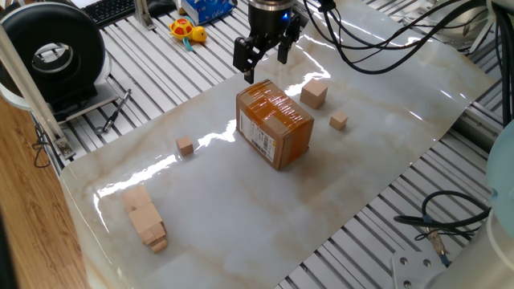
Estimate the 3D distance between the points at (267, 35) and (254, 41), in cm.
2.6
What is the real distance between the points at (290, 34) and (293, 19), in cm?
4.4
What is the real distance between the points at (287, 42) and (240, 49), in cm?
10.8
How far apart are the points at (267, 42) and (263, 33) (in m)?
0.020
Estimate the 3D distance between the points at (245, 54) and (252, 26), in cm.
4.9
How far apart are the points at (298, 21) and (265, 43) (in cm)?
8.8
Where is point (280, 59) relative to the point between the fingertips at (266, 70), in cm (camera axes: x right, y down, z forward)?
3.0, -2.6, 1.5
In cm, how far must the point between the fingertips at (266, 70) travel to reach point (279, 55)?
4.4
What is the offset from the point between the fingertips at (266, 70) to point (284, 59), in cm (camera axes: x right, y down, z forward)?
3.7, -2.2, 0.6
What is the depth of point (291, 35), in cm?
72.9
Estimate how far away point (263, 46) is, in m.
0.662
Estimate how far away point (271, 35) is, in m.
0.666
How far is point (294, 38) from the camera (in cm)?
72.2
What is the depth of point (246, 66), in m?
0.681
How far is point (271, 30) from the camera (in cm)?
62.8
